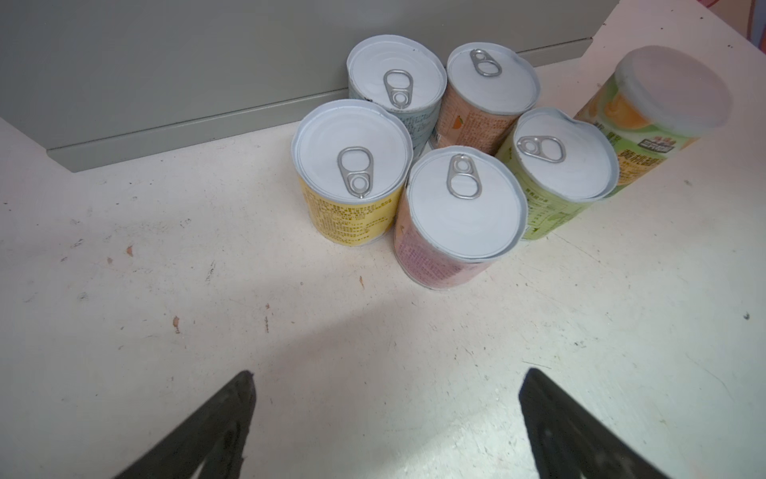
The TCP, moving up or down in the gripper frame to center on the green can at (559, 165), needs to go 4.6 centimetres up.
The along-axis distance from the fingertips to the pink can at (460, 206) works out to 8.9 centimetres.
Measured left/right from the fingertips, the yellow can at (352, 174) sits 1.8 centimetres to the left.
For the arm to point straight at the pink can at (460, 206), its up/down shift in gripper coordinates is 3.0 centimetres up.
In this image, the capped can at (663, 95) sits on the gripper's right.
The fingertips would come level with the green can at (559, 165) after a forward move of 11.9 centimetres.
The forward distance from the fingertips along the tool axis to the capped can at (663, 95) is 13.9 centimetres.
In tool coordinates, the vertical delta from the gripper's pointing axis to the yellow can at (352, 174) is 4.6 centimetres up.
